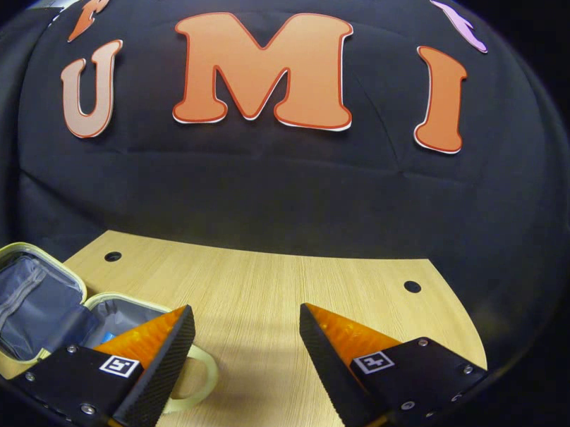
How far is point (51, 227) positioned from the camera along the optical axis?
1.606 feet

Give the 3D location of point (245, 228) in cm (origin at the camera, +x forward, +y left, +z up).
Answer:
(54.7, 9.7, -4.2)

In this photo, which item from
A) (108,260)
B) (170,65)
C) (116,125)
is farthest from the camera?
(108,260)

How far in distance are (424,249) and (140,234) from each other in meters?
0.852

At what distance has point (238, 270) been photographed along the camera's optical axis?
526 mm

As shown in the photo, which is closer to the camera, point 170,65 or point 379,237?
point 170,65

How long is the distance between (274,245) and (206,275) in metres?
0.193

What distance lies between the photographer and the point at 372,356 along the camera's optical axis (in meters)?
0.075

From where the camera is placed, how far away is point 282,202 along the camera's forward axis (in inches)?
19.73

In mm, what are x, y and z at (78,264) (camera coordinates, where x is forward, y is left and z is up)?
(404, 541, -163)

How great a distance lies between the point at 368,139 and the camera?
16.21 inches

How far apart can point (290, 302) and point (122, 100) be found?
2.093 feet

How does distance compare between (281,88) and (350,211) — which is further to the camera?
(350,211)

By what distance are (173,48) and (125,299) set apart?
1.889 ft

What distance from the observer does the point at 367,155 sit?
43.2cm

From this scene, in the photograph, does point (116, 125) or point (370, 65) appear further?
point (116, 125)

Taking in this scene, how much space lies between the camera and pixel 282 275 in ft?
1.735

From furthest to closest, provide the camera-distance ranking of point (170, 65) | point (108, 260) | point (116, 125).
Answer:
point (108, 260) → point (116, 125) → point (170, 65)

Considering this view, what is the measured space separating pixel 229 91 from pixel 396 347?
0.462 meters

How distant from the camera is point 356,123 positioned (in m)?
0.395

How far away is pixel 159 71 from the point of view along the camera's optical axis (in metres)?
0.329

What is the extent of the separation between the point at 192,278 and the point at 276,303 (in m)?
0.201

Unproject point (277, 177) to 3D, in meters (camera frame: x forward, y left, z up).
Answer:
(0.465, 0.014, 0.085)
